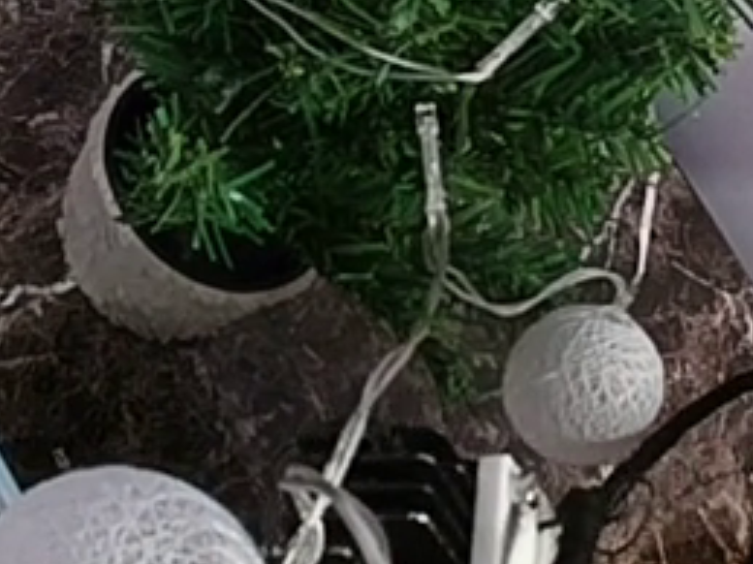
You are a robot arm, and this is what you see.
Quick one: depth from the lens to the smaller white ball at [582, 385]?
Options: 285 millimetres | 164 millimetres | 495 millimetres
285 millimetres
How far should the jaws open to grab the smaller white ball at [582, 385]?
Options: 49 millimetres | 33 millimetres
49 millimetres
